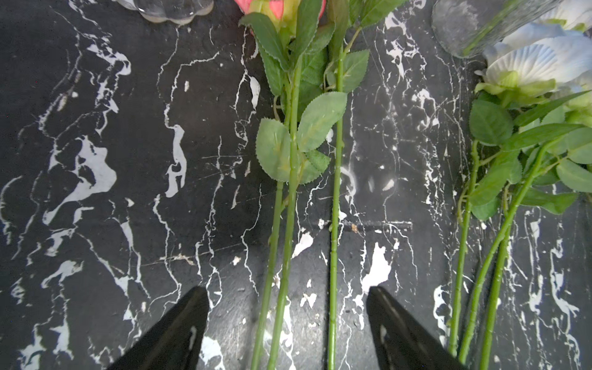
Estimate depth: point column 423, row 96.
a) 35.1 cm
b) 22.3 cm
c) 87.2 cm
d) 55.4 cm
b)
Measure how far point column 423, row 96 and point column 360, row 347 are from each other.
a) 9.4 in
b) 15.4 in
a)
